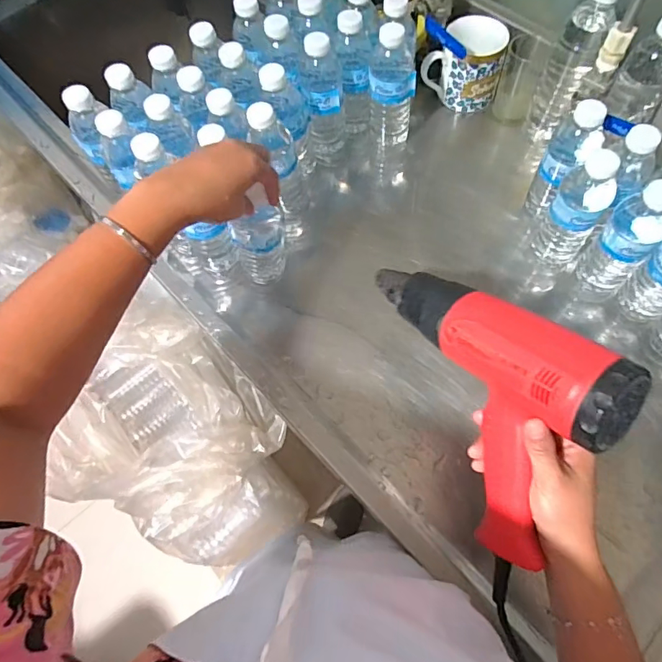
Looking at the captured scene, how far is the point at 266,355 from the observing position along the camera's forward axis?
1.943ft

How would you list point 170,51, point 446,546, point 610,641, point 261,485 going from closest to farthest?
point 610,641 → point 446,546 → point 170,51 → point 261,485

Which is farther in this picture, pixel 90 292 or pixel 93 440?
pixel 93 440

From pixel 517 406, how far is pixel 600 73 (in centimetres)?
43.0

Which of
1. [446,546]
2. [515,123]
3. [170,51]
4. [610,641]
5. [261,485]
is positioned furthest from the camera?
[261,485]

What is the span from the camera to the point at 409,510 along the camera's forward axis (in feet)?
1.670

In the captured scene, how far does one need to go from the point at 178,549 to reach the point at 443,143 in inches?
32.40

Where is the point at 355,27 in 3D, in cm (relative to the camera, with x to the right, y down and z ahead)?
(3.2, -38.8, 59.2)

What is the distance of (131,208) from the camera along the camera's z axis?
0.368 meters

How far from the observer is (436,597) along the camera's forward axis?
33.6cm

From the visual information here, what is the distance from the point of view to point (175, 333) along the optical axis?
955 mm

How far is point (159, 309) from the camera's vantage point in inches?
36.43

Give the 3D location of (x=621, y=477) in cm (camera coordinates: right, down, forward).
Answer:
(31.3, 15.8, 50.1)

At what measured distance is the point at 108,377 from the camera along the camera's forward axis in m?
1.087

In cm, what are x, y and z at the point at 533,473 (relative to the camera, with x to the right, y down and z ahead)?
(15.7, 11.1, 36.4)

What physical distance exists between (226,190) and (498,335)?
0.258 meters

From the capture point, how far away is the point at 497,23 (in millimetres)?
663

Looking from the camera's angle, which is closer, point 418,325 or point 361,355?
point 418,325

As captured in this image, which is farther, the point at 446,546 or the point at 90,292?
the point at 446,546

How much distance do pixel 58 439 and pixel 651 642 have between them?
929mm

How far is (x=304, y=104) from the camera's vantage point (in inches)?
24.16

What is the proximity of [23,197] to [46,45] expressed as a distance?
0.413 meters

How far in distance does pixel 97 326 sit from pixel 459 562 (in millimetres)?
409
